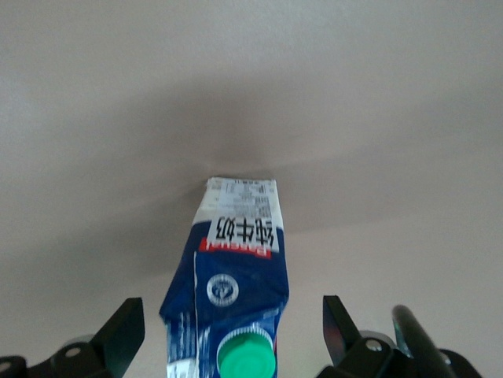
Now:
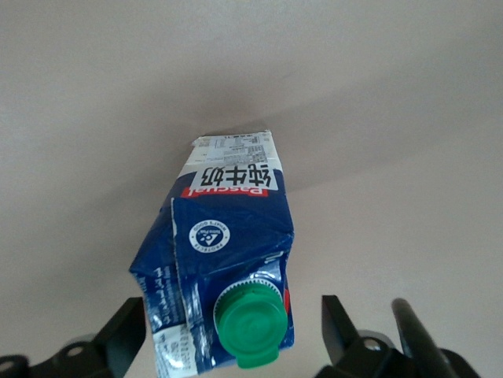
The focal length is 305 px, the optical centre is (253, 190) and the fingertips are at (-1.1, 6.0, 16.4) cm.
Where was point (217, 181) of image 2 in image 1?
[229, 235]
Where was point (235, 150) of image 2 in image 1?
[244, 198]
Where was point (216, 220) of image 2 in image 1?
[228, 275]
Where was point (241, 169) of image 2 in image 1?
[249, 224]
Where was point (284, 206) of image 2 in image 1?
[282, 268]
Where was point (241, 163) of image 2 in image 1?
[249, 215]
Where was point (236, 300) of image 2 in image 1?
[237, 346]
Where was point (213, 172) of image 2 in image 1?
[225, 224]
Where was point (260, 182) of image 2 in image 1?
[265, 241]
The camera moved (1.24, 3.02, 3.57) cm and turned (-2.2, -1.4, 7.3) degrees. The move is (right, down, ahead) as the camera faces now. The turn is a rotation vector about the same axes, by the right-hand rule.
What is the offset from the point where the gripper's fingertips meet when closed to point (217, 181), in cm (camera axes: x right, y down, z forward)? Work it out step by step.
Match in image 1: (229, 235)
Lens distortion: small
With the camera's turn undone = (229, 235) rotated by (2.2, 1.4, -7.3) degrees = (242, 225)
Parallax in y = 225 - 181 = 44 px
Pixels from centre = 225 - 190 = 35 px
Depth = (focal length * move down - pixels from centre * move ahead) / parallax = (305 * 3.02 - 35 * 3.57) / 44 = (921.1 - 124.95) / 44 = 796.15 / 44 = 18.1 cm
Right of the camera = (x - centre x) * depth / focal length = (217 - 253) * 18.1 / 305 = -2.1 cm
Down from the camera = (y - centre y) * depth / focal length = (181 - 190) * 18.1 / 305 = -0.5 cm
Offset = (right, down, depth) - fingertips = (-2.1, -0.5, 18.1) - (-1.1, 6.0, 16.4) = (-1.0, -6.5, 1.7) cm
Between the fingers? no
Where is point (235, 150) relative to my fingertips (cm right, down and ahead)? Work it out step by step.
Match in image 1: (244, 198)
Lens distortion: small
With the camera's turn undone = (244, 198) rotated by (2.2, 1.4, -7.3) degrees = (252, 187)
Parallax in y = 187 - 150 = 37 px
Pixels from centre = 187 - 190 = -3 px
Depth = (focal length * move down - pixels from centre * move ahead) / parallax = (305 * 3.02 - (-3) * 3.57) / 37 = (921.1 - (-10.71)) / 37 = 931.81 / 37 = 25.2 cm
Right of the camera = (x - centre x) * depth / focal length = (235 - 253) * 25.2 / 305 = -1.5 cm
Down from the camera = (y - centre y) * depth / focal length = (150 - 190) * 25.2 / 305 = -3.3 cm
Offset = (right, down, depth) - fingertips = (-1.5, -3.3, 25.2) - (-1.1, 6.0, 16.4) = (-0.4, -9.3, 8.8) cm
Between the fingers? no
